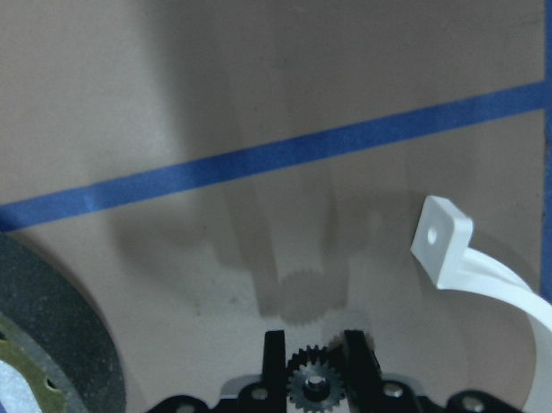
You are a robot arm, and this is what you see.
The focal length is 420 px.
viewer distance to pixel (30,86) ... 0.131 m.
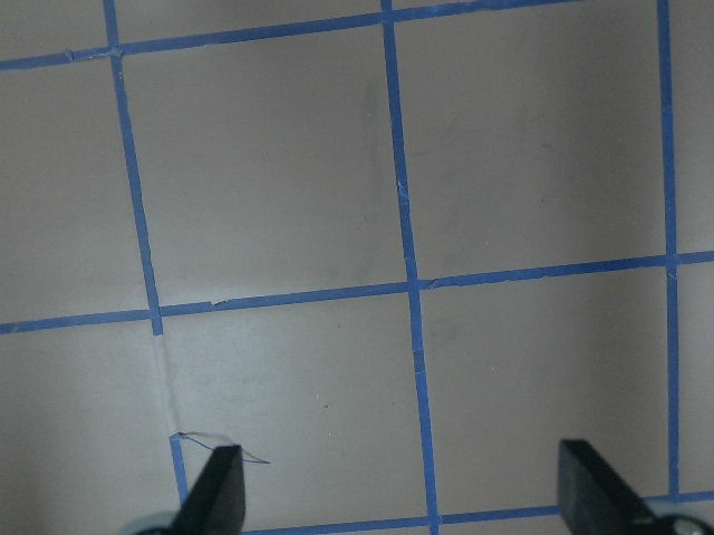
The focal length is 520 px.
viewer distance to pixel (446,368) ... 0.496 m.
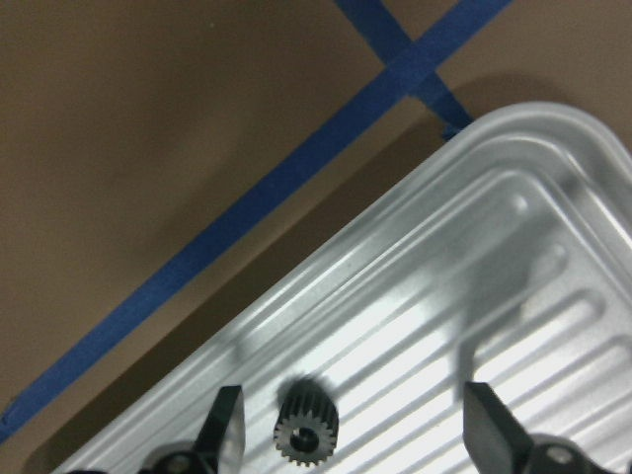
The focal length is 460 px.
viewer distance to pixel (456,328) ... 0.151 m.
